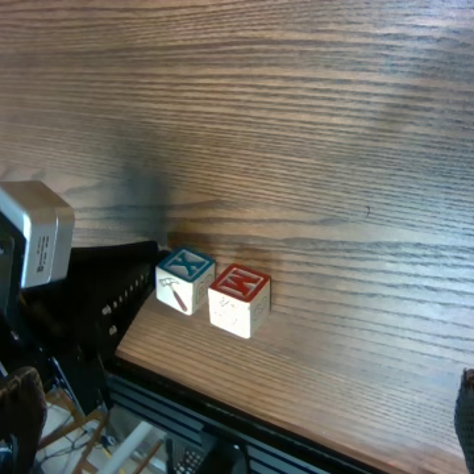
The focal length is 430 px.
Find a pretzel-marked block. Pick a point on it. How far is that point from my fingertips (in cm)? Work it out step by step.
Where the fingertips would meet: pixel (246, 392), depth ~ 9.5 cm
Pretzel-marked block: pixel (186, 271), depth ~ 28.5 cm
Ahead = object depth - fingertip depth = 28.5 - 9.5 = 19.0 cm
Right of the fingertips ~ -4.1 cm
Down from the fingertips ~ -1.0 cm
Total distance = sqrt(ahead**2 + right**2 + down**2) = sqrt(19.0**2 + (-4.1)**2 + (-1.0)**2) = 19.5 cm
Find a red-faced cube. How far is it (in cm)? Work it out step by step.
Location: (241, 289)
Edges: (227, 329), (252, 268)
Apparent span = sqrt((252 - 227)**2 + (329 - 268)**2) = 66 px
Physical span ~ 4.2 cm
Distance from the camera = focal length * physical span / apparent span = 430 * 4.2 / 66 = 27.4 cm
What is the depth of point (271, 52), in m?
0.20
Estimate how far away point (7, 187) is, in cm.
19.9
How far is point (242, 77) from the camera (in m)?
0.22
